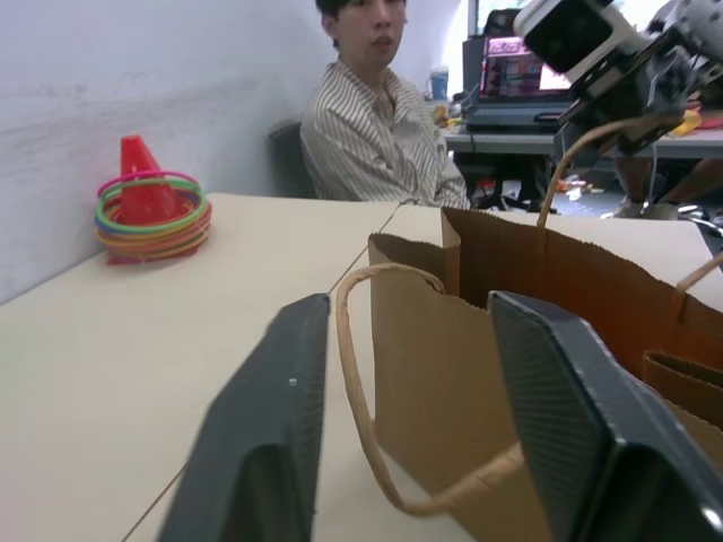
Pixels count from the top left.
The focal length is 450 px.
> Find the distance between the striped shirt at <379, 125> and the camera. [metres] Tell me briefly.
The distance between the lens and the striped shirt at <379, 125> is 0.954m.
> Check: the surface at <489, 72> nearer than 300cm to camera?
Yes.
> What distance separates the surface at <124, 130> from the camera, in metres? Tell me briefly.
From the lens, the surface at <124, 130> is about 0.758m away.
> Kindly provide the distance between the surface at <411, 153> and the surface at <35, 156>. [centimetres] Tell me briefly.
The 3D distance between the surface at <411, 153> and the surface at <35, 156> comes to 70.1cm.
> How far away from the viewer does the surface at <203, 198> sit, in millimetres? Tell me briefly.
The camera is separated from the surface at <203, 198> by 733mm.
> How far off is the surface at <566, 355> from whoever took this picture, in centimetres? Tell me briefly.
In camera coordinates, the surface at <566, 355> has a depth of 6.8cm.
